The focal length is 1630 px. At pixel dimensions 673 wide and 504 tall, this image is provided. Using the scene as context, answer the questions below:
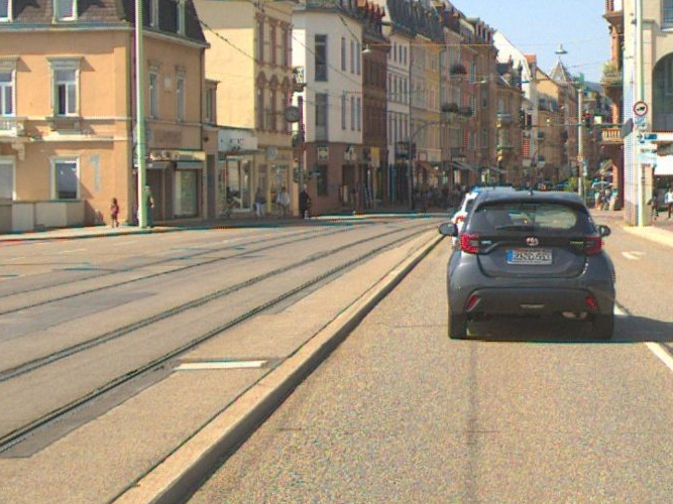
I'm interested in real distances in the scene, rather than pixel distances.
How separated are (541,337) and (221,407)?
6668 mm

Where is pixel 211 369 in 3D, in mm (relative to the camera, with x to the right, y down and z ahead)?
(-993, 897, 13356)

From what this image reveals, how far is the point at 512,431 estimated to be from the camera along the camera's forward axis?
33.7 ft

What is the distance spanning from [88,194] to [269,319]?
5348 cm

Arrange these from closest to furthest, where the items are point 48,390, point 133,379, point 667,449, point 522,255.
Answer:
point 667,449 < point 48,390 < point 133,379 < point 522,255

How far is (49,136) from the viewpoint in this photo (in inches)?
2804

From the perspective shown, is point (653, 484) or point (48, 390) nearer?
point (653, 484)

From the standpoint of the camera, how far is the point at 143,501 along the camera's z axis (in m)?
7.61

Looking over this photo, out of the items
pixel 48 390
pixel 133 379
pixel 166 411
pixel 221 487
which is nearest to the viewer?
pixel 221 487

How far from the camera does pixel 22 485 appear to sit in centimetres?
814

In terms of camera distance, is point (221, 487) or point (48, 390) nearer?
point (221, 487)

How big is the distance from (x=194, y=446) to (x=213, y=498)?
3.73 ft

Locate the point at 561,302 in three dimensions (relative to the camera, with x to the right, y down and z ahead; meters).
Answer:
(2.24, 0.49, 16.15)

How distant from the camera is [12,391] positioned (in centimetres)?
1218

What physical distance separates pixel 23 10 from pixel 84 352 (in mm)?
57956

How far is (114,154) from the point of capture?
70.6m

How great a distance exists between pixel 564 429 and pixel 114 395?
326 cm

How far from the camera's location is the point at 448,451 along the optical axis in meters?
9.58

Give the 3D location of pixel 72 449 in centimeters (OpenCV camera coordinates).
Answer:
(-145, 103, 929)

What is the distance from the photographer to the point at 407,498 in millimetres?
8084

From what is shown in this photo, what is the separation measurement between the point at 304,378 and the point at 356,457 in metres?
3.85

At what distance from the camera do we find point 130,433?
9.79 metres

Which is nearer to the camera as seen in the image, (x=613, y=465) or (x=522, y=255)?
(x=613, y=465)
